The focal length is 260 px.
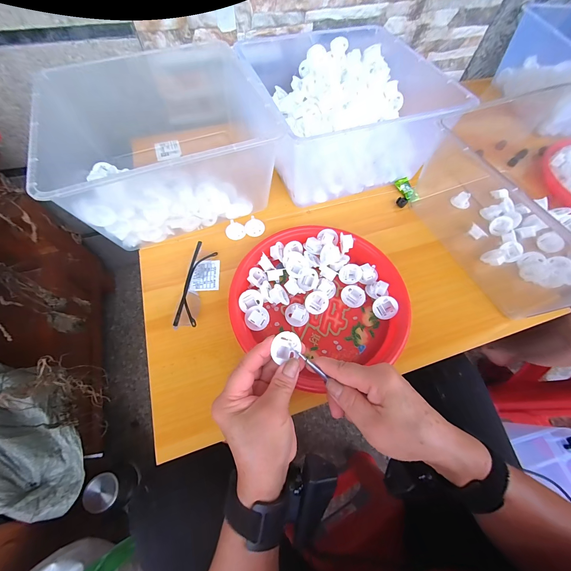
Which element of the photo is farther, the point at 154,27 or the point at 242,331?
the point at 154,27

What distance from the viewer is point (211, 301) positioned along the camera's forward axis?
1.211 feet

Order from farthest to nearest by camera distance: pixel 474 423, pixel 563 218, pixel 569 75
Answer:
pixel 569 75 → pixel 563 218 → pixel 474 423

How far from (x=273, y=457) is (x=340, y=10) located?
2.396ft

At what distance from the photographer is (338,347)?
0.344 meters

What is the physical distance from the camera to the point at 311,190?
1.500 feet

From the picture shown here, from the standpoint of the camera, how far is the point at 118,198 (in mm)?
337

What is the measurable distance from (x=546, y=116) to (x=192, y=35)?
0.707m

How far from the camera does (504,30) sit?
0.585 meters

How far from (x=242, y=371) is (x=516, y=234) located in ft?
1.608

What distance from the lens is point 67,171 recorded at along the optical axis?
0.362 metres

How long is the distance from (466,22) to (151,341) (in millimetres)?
876

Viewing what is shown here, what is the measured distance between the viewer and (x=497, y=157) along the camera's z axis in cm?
52.8

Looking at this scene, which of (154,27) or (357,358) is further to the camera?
(154,27)

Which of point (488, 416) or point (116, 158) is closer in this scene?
point (488, 416)

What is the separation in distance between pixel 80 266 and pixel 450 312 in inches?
34.97

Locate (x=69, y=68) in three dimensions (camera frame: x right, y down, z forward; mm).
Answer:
(-356, -356, 422)

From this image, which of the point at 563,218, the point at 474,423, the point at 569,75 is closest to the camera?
the point at 474,423

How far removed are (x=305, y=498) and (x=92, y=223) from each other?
1.300 ft

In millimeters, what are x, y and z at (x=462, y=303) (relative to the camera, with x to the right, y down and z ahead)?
(255, 26, 376)

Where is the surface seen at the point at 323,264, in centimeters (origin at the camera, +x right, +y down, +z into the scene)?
(5.5, -3.0, 38.0)

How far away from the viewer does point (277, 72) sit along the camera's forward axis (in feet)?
1.804

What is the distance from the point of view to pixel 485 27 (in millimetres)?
570
